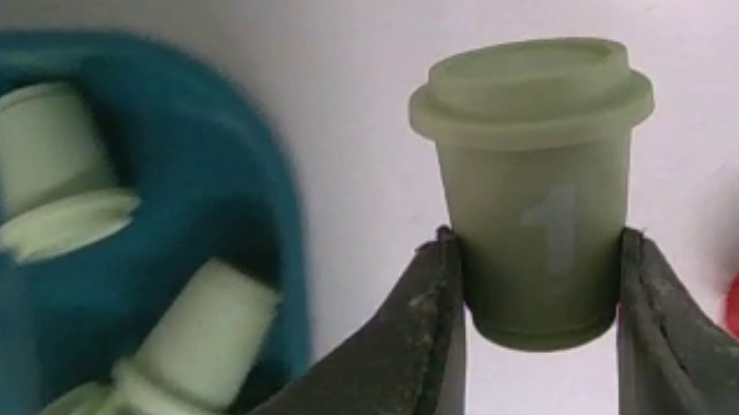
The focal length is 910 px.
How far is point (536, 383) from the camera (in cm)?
27.9
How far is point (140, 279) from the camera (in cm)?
27.2
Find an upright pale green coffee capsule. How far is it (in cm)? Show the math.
Pixel: (531, 181)
Opposite edges: (511, 43), (605, 329)
Size in the image = √((605 - 511)² + (329 - 43)²) = 301 px
Actual size ≈ 4.2 cm
Distance = focal length · actual size / size in the image = 910 · 4.2 / 301 = 12.7 cm
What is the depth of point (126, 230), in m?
0.271
